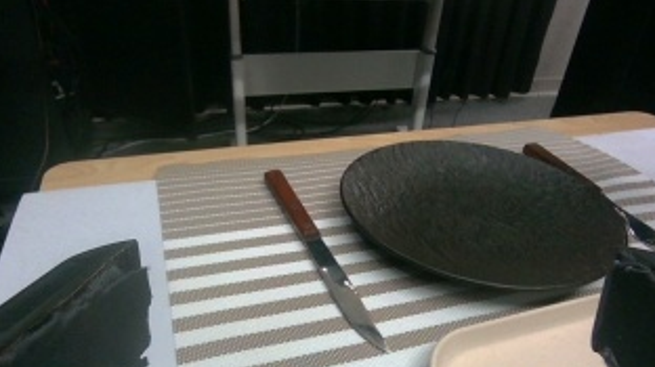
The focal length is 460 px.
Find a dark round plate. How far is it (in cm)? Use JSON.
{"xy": [465, 206], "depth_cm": 36.4}
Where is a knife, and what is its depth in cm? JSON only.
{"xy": [341, 290], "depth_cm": 28.5}
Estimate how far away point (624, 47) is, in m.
1.35
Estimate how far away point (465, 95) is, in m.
2.54
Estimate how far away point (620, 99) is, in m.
1.40
